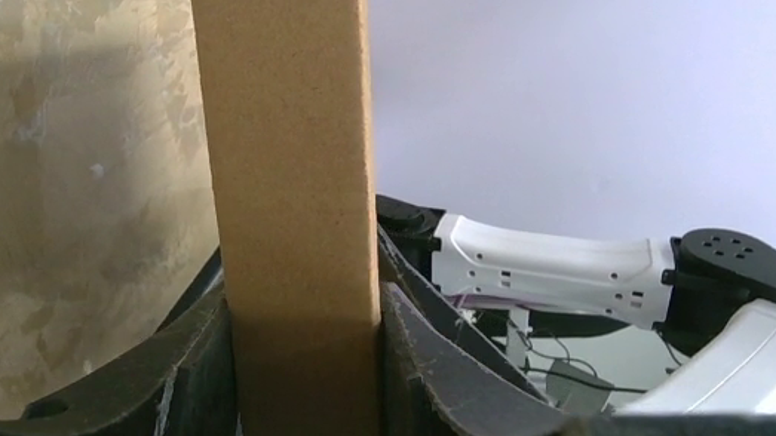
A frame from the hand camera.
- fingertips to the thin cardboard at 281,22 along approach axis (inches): 0.4
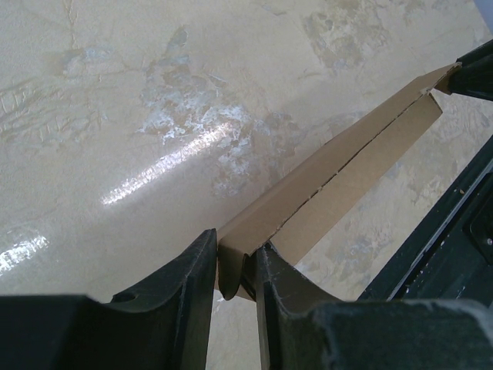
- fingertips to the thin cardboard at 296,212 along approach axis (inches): 0.4
